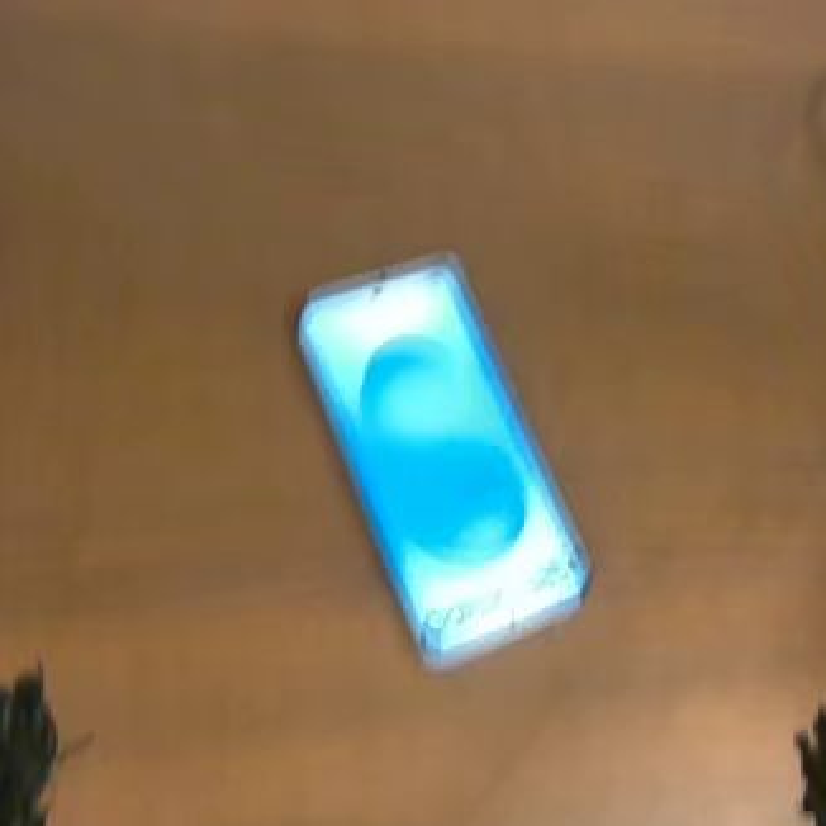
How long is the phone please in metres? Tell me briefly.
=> It's 0.169 metres long.
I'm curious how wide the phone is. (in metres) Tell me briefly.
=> Approximately 0.078 metres.
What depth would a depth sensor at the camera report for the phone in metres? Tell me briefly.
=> Maybe 0.335 metres.
